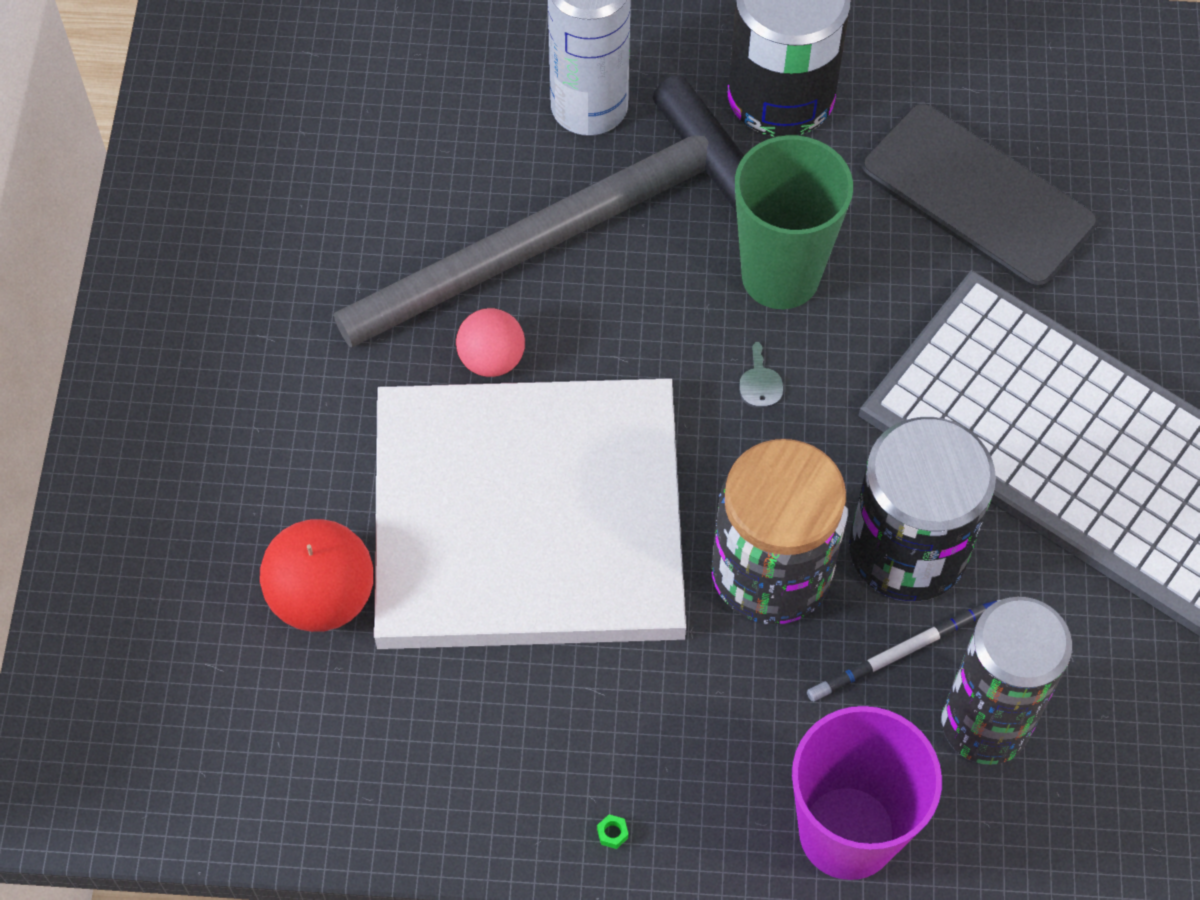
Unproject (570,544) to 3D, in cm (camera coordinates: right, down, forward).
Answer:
(-1.8, 5.8, 134.0)

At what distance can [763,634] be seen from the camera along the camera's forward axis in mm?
1334

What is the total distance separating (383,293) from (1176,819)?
588 millimetres

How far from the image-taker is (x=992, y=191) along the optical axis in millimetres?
1473

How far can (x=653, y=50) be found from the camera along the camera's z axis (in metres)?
1.54

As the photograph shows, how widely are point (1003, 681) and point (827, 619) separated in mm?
177

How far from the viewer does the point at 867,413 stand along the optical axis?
1.39 m

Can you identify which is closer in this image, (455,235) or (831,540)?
(831,540)

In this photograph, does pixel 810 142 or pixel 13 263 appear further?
pixel 13 263

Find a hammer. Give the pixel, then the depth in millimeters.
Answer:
[560,217], 1443 millimeters

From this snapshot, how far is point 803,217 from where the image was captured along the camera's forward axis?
1.43 m

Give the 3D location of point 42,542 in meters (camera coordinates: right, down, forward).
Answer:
(-0.346, 0.057, 1.361)

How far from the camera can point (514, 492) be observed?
1.36m

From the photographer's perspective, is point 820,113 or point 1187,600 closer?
point 1187,600

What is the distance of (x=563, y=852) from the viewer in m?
1.27

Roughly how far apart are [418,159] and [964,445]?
1.467 feet

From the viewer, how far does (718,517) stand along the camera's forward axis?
127.8 cm

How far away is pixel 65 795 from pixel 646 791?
34.1 cm
